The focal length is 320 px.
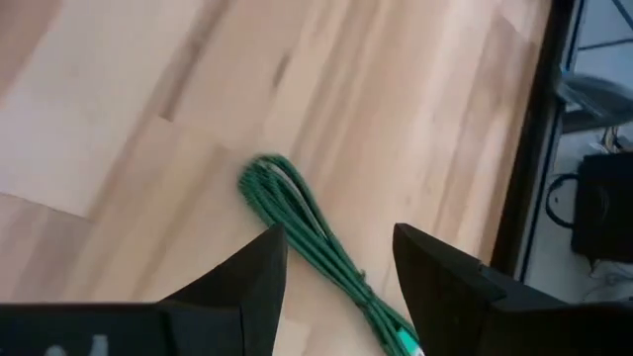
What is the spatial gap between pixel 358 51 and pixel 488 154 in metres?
0.133

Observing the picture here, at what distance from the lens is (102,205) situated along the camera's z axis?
13.3 cm

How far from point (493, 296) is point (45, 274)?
153 mm

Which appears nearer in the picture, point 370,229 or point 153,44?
point 153,44

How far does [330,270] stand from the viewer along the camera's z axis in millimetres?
170

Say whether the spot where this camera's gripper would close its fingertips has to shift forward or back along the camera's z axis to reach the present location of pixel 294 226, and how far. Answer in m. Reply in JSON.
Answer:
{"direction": "forward", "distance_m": 0.052}

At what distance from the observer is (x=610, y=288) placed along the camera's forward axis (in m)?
1.884

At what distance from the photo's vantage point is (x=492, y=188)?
0.247 m

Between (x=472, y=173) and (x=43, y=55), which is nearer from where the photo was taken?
(x=43, y=55)

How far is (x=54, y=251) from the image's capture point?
12.5 centimetres

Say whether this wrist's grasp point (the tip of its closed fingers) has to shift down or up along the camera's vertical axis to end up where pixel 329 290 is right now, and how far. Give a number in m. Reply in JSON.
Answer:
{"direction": "down", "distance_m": 0.043}

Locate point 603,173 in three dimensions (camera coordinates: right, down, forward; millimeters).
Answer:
(1604, -40, 1754)

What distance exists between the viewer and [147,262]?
0.140 meters

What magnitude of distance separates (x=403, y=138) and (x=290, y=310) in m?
0.125

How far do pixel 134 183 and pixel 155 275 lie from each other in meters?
0.042

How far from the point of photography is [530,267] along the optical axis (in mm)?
240

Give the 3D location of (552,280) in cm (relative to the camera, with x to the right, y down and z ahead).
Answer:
(124.3, 51.9, 165.2)

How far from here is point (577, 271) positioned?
1.760 m

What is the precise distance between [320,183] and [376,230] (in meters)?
0.048

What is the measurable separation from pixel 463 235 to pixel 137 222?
0.208 meters

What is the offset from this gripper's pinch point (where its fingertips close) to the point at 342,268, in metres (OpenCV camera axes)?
(0.005, 0.029, 0.063)

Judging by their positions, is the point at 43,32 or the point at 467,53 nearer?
the point at 43,32

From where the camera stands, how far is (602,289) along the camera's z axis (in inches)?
72.93

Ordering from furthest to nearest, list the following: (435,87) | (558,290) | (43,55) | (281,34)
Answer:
1. (558,290)
2. (435,87)
3. (281,34)
4. (43,55)

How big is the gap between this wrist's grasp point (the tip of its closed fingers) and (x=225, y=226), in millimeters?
71

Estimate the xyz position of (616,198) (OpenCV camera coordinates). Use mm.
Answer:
(1597, 93, 1674)

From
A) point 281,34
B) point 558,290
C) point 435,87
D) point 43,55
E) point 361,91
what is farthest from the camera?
point 558,290
